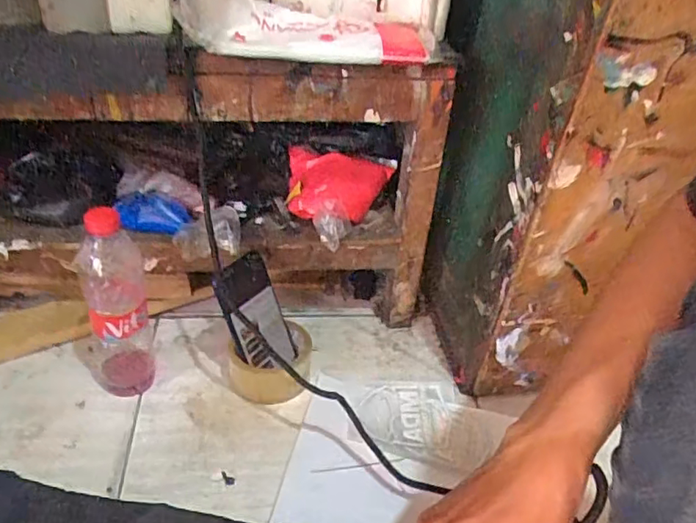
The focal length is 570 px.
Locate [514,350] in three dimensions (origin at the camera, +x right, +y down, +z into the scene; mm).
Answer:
(187, 100, 645)

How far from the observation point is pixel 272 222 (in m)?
0.696

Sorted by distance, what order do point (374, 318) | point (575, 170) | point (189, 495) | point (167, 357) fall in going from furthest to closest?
point (374, 318) → point (167, 357) → point (189, 495) → point (575, 170)

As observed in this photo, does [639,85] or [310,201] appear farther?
[310,201]

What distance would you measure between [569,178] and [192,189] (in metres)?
0.409

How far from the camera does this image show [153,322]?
74.7cm

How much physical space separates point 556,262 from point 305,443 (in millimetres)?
323

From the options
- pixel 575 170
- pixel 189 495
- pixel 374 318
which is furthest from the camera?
pixel 374 318

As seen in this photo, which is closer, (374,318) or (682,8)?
(682,8)

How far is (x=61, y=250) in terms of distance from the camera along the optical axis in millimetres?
642

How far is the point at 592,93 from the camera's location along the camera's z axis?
468 millimetres

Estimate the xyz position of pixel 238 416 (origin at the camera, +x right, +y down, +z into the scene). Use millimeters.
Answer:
(-124, 177, 653)

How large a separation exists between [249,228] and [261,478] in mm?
277

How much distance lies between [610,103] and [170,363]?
547 mm

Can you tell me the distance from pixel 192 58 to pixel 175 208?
0.189 metres

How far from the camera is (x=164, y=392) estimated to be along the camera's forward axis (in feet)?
2.177

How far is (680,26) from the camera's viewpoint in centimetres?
44.3

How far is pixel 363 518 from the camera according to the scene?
0.566 metres

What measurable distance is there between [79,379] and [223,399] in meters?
0.165

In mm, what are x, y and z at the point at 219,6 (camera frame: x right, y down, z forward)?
(-124, -245, 549)

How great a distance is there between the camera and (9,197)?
0.634m

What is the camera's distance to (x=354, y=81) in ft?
1.870
